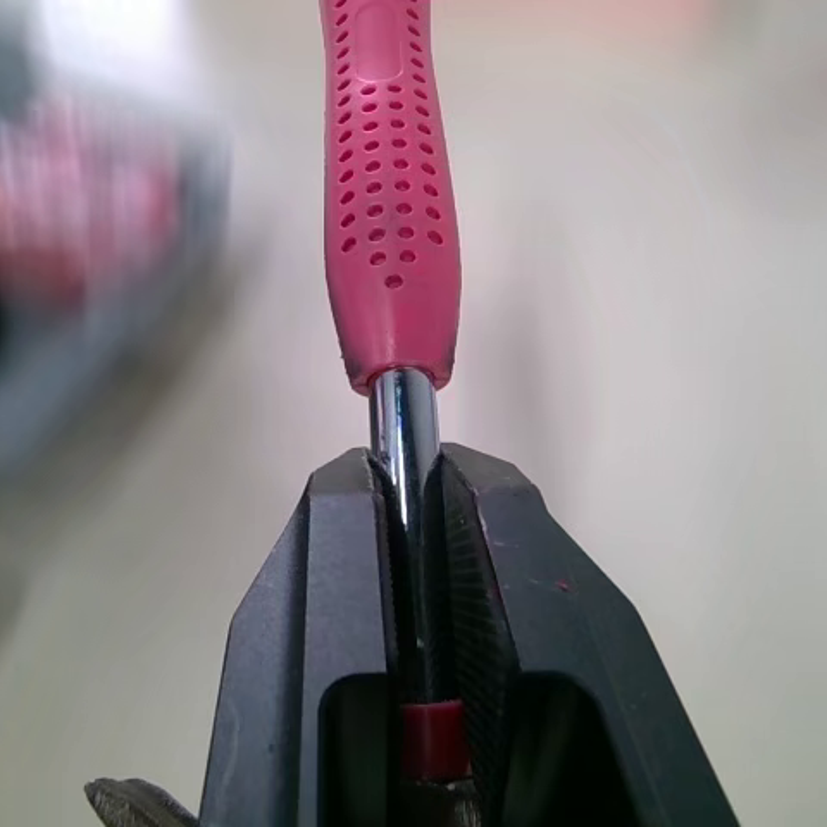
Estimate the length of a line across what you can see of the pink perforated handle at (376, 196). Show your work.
Actual span ~ 2.1 cm
Edges: (326, 197), (452, 195)
Apparent span = sqrt((452 - 326)**2 + (197 - 195)**2) = 126 px
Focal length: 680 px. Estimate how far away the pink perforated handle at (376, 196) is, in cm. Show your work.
Depth = focal length * actual span / apparent span = 680 * 2.1 / 126 = 11.3 cm
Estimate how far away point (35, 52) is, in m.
0.228
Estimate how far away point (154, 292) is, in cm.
17.3
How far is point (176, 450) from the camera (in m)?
0.155
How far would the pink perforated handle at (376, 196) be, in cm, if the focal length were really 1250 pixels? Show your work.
Depth = focal length * actual span / apparent span = 1250 * 2.1 / 126 = 20.8 cm
